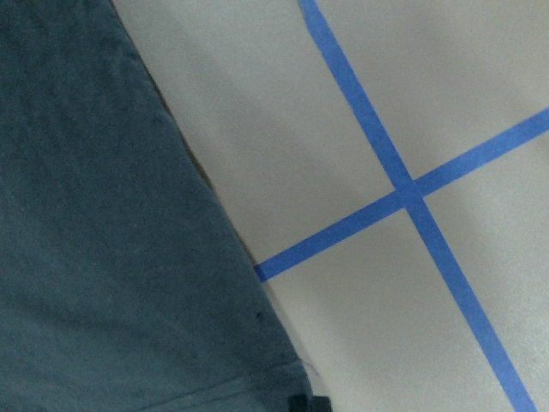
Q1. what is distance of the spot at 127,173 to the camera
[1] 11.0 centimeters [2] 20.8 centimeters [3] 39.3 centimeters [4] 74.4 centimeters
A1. 2

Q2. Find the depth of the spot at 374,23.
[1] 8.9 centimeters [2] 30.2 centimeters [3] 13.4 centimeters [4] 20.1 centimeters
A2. 4

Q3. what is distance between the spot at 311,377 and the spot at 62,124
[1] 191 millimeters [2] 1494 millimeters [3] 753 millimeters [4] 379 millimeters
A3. 1

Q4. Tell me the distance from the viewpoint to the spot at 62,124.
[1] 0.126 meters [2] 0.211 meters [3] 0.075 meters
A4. 2

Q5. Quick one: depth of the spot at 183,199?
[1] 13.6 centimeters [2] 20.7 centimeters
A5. 2

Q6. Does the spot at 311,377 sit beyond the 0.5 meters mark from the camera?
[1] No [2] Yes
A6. 1

